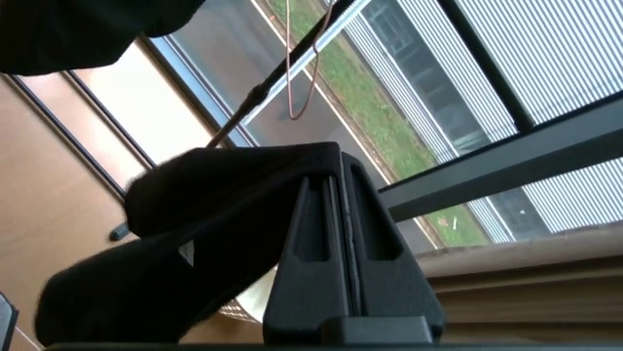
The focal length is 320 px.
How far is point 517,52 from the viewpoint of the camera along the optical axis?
722 mm

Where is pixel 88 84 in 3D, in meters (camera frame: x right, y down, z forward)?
(-0.843, -0.346, 1.188)

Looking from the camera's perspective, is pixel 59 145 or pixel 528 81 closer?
pixel 528 81

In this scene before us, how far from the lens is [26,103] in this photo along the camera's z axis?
41.27 inches

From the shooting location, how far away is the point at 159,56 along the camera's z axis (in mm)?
1402

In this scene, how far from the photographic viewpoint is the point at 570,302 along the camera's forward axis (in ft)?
2.525

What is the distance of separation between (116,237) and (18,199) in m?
0.290

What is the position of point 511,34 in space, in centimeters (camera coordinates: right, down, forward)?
(46.1, -32.0, 71.0)

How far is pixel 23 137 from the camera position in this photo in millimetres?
1005

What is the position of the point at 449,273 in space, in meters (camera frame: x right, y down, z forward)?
(0.416, 0.291, 0.930)

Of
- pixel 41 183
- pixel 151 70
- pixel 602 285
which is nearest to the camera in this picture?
pixel 602 285

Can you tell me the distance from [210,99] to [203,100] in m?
0.040

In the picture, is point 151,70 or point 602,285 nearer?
point 602,285

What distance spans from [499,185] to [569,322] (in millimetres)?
403

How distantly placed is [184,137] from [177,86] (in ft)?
0.877

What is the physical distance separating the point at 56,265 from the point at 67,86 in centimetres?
64.8

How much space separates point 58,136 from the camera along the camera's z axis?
1.068 meters

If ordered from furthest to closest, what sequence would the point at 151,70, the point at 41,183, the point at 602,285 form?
the point at 151,70 > the point at 41,183 > the point at 602,285

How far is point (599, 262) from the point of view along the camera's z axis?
69.5cm

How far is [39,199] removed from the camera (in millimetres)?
965

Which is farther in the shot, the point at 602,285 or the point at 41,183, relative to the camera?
the point at 41,183

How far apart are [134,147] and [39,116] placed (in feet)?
0.993

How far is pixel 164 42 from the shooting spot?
1.424 metres
